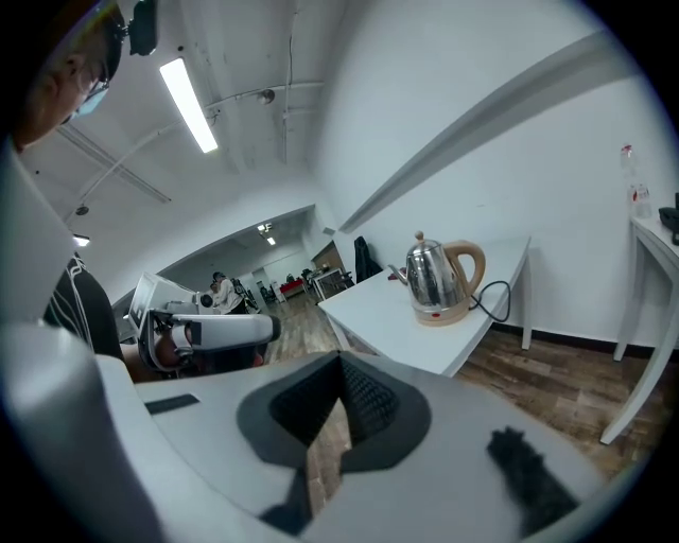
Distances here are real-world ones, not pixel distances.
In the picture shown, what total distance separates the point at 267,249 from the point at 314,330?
4.145 metres

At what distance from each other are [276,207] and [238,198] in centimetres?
77.2

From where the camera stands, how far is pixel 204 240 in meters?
2.415

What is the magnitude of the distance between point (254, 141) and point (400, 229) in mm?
2757

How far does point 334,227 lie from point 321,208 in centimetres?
44.2

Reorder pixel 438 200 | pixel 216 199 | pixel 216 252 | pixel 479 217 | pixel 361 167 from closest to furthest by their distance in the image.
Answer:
pixel 479 217 → pixel 438 200 → pixel 361 167 → pixel 216 199 → pixel 216 252

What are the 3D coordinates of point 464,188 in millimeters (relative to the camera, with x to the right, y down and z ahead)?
(833, -554, 855)

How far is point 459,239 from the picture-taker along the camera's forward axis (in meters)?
1.058

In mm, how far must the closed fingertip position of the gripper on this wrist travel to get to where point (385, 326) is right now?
429

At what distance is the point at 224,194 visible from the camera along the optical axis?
8.178 feet

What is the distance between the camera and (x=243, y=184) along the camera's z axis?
2.586 m

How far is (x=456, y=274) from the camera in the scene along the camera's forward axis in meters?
0.342

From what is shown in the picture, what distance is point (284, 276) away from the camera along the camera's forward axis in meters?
5.742

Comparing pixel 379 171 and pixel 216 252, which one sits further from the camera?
pixel 216 252

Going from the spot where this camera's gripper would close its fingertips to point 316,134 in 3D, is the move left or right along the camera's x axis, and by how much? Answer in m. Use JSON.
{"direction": "left", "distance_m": 0.362}

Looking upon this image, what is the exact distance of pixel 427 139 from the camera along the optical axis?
2.593 feet

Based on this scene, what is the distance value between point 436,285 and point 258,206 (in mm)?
3153

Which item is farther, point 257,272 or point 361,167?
point 257,272

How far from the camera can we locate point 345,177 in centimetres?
192.6

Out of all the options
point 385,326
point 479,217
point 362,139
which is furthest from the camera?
point 362,139

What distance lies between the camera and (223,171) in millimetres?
2458

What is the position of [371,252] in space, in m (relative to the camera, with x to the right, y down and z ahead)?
(0.492, -0.272, 2.491)

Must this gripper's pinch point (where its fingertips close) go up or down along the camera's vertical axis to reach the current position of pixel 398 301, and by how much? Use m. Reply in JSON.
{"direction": "down", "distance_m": 0.076}

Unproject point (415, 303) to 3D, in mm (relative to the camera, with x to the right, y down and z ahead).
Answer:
(202, 91, 405)

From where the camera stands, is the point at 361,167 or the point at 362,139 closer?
the point at 362,139

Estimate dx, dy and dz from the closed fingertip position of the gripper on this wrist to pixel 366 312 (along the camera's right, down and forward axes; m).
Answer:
(0.117, 0.126, 0.556)

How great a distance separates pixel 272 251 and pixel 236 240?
1487 millimetres
